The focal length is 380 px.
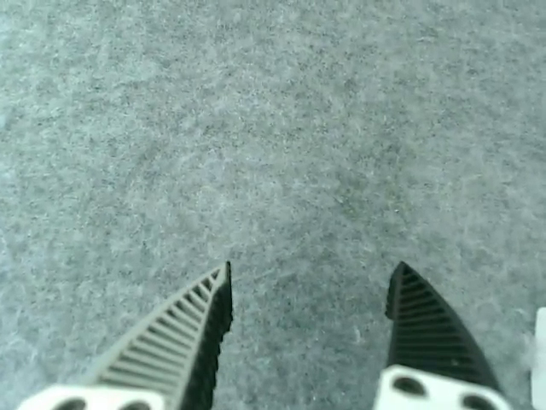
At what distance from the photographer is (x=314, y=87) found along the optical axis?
0.740 feet

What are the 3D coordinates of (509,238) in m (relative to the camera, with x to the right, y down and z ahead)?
(0.129, 0.018, 0.210)

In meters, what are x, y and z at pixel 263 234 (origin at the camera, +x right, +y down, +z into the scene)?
(-0.004, 0.015, 0.196)

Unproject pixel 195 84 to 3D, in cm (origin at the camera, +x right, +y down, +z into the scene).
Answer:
(-4.3, -6.8, 21.7)

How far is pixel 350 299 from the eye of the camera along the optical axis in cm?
19.1

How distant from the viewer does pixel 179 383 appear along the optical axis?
79 mm

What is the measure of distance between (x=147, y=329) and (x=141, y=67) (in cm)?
16.8

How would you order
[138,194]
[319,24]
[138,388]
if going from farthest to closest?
[319,24] > [138,194] > [138,388]

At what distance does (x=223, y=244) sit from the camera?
19.2cm

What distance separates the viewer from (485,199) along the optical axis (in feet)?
0.707

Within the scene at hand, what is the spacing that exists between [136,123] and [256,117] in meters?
0.065

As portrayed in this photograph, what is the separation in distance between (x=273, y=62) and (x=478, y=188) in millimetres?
137

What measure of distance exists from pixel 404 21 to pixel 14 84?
23.3 cm

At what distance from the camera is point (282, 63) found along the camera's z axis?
8.98 inches

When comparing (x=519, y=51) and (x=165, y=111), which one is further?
(x=519, y=51)

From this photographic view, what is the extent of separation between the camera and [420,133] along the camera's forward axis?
22.4 centimetres

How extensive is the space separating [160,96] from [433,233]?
0.165m

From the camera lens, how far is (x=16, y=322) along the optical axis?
17.2cm

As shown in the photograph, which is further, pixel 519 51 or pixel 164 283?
pixel 519 51

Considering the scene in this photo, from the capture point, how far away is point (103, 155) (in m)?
0.199

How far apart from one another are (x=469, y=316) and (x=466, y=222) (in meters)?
0.049

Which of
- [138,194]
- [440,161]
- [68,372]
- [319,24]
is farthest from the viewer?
[319,24]
